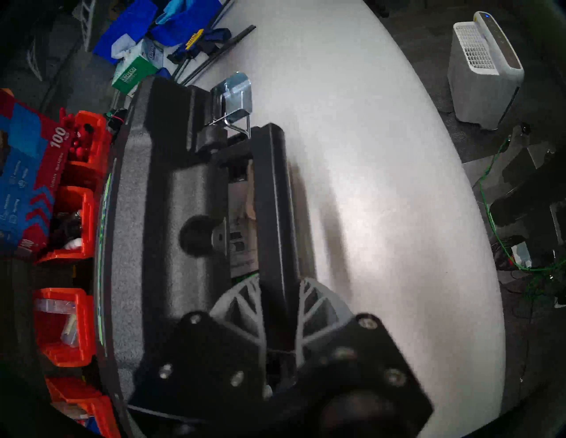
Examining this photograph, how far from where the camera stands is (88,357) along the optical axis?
0.214 metres

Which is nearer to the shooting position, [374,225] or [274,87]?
[374,225]

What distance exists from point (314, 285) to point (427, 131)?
0.207 meters

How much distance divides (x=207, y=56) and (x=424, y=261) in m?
0.515

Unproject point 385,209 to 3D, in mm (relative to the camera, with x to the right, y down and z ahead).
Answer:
(102, -10, 208)

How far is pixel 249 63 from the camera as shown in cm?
33.6

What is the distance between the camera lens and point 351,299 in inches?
8.09

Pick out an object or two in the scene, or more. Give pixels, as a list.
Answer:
- black bar handle [272, 214]

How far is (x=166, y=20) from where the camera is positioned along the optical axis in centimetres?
38.6

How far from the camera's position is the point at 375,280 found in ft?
0.655

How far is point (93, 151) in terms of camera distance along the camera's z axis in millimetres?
293

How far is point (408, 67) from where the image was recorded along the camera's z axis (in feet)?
0.734

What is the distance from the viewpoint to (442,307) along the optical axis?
0.171m

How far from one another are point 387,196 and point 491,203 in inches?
34.66

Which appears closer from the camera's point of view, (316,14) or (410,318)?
(410,318)

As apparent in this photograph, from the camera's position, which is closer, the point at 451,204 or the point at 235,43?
the point at 451,204

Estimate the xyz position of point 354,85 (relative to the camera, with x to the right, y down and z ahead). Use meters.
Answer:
(0.089, -0.166, 0.247)

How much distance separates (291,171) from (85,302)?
1.071 ft
